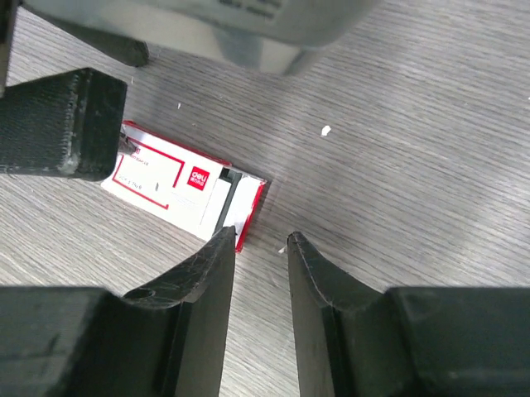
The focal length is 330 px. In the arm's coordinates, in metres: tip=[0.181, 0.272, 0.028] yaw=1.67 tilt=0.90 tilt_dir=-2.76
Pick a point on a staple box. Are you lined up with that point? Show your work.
Staple box: at (178, 186)
Spot straight below the gripper: (270, 233)
Offset right in the picture: about -0.045 m
Offset up in the picture: about 0.024 m
Picture right, in the arm's axes = (cos(yaw), sin(yaw)) = (cos(1.67), sin(1.67)) = (-0.099, 0.995)
Picture up, in the arm's axes = (-sin(yaw), cos(yaw)) = (-0.995, -0.099)
Move = offset right * picture right + offset up * picture up = -0.045 * (-0.099, 0.995) + 0.024 * (-0.995, -0.099) = (-0.019, -0.047) m
Target = tip + move = (0.181, 0.272) + (-0.019, -0.047) = (0.162, 0.225) m
Distance to move = sqrt((-0.019)^2 + (-0.047)^2) = 0.051 m
Lined up (within 0.02 m)? 0.051 >= 0.02, so no
